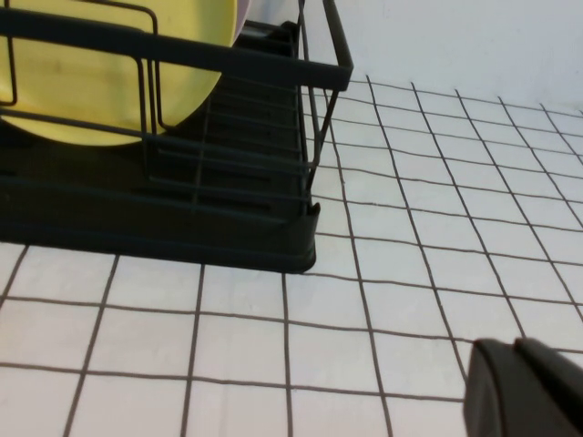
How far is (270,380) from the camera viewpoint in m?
0.271

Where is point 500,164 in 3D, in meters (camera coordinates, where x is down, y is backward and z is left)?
(-0.050, -0.460, -0.180)

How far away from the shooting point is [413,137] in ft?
1.527

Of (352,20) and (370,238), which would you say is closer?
(370,238)

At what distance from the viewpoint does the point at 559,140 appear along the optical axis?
20.05 inches

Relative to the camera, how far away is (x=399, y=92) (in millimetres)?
518

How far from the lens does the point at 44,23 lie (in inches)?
8.74

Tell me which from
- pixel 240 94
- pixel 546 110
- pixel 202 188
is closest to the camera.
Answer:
pixel 202 188

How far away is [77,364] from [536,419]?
0.732 feet

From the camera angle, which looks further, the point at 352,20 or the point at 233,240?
the point at 352,20

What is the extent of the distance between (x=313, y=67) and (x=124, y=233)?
0.146 m

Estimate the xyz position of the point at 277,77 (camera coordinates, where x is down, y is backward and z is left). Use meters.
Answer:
(-0.064, -0.239, 0.003)

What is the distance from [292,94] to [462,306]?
22.4 cm

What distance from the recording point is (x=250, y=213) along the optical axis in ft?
1.047

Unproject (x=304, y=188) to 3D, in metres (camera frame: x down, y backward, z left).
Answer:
(-0.023, -0.355, -0.013)

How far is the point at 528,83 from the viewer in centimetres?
53.8

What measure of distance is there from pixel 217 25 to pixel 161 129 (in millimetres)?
78

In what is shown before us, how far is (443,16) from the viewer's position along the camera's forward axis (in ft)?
1.604

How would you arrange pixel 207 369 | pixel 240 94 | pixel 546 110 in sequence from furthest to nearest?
pixel 546 110 > pixel 240 94 > pixel 207 369

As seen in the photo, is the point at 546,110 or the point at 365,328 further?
the point at 546,110

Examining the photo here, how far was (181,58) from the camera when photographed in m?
0.231

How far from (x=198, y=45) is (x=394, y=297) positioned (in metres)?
0.185

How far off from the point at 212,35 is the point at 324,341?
181 mm
